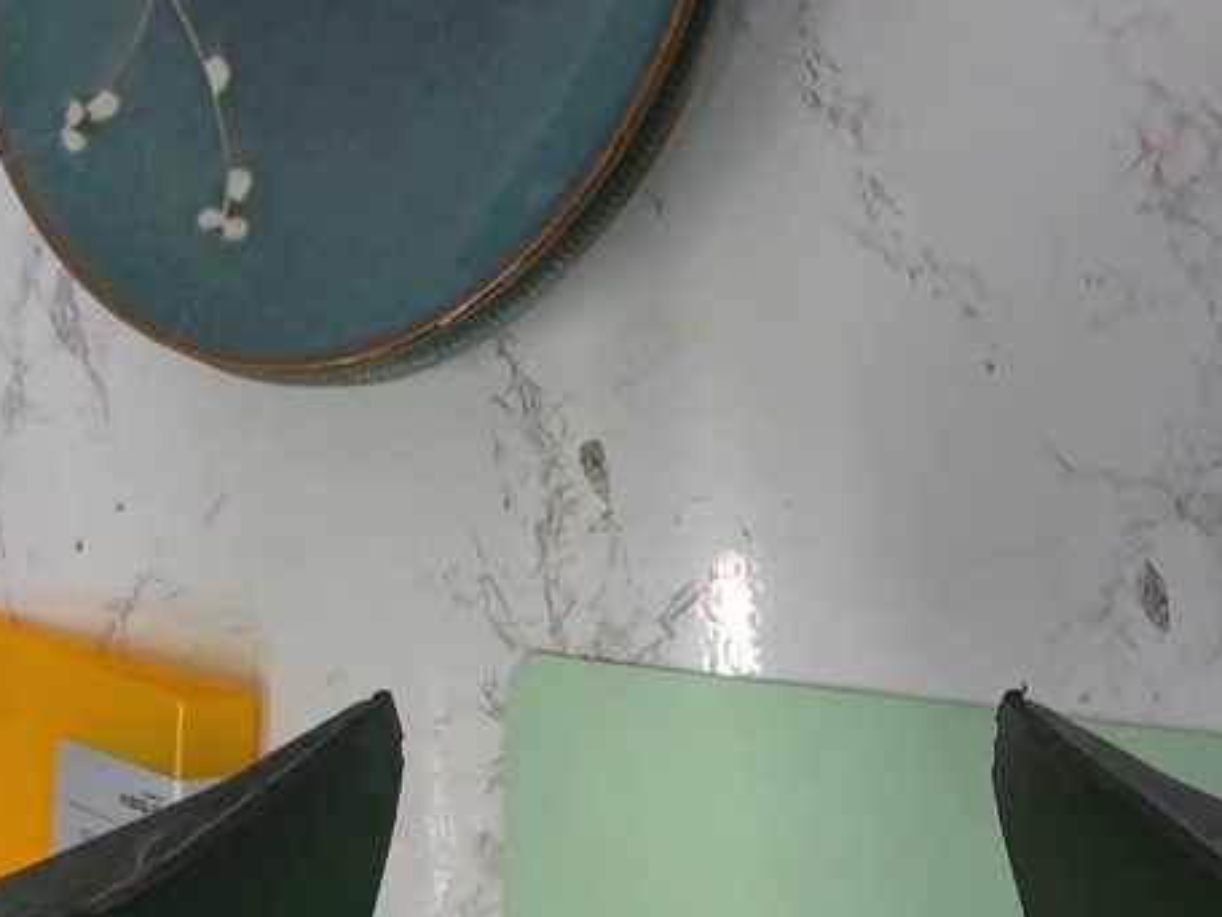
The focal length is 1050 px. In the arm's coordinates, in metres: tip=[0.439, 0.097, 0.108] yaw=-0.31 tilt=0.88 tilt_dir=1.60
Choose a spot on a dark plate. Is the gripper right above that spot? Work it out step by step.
Dark plate: pixel (338, 124)
Where the gripper would land: (853, 654)
Offset right in the image ≈ -0.120 m
Offset up in the image ≈ 0.126 m
Image right, in the arm's axes = (cos(yaw), sin(yaw)) = (cos(-0.31), sin(-0.31)) = (0.952, -0.305)
Image up, in the arm's axes = (-sin(yaw), cos(yaw)) = (0.305, 0.952)
Move = offset right · image right + offset up · image up = -0.120 · (0.952, -0.305) + 0.126 · (0.305, 0.952) = (-0.076, 0.157) m
New position = tip + move = (0.439, 0.097) + (-0.076, 0.157) = (0.363, 0.254) m
Distance to move = √((-0.076)² + 0.157²) = 0.174 m
Lined up (within 0.02 m)? 0.174 ≥ 0.02, so no
